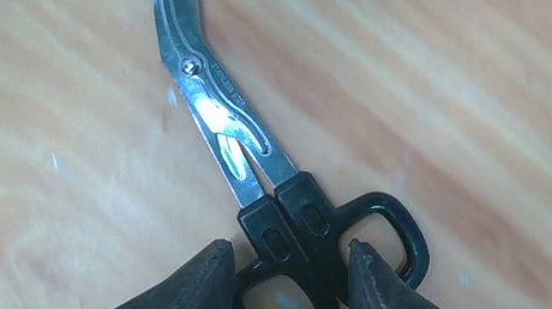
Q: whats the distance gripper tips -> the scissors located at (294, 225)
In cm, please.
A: 0.9cm
